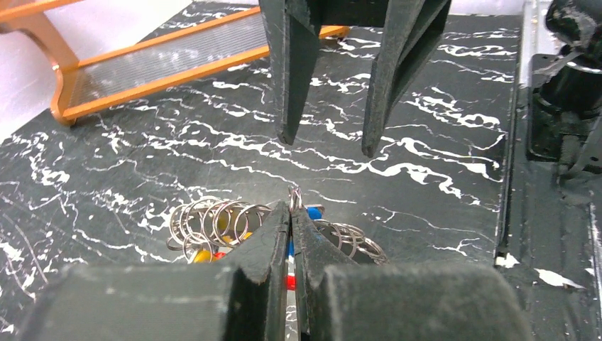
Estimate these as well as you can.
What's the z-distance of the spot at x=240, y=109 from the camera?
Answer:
That's 45.0 cm.
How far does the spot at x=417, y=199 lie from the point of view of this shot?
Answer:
Estimated at 31.1 cm.
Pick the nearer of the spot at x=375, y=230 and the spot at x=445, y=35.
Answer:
That would be the spot at x=375, y=230.
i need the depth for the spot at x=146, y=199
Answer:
36.5 cm.
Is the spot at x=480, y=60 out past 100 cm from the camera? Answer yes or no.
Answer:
No.
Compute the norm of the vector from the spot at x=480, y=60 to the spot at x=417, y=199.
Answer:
About 27.4 cm, straight-line.
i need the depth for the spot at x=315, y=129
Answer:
39.9 cm from the camera.
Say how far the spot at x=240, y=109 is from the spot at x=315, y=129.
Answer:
Around 12.4 cm, point to point.
